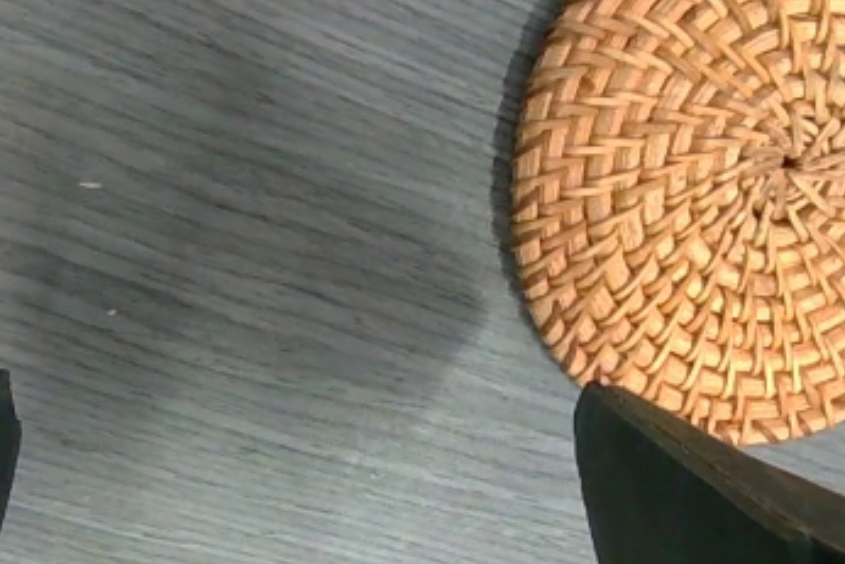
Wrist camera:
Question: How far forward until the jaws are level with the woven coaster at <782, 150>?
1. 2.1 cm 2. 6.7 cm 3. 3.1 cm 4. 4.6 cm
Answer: 4.

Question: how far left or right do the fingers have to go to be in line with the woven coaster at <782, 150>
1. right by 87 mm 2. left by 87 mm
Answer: 1.

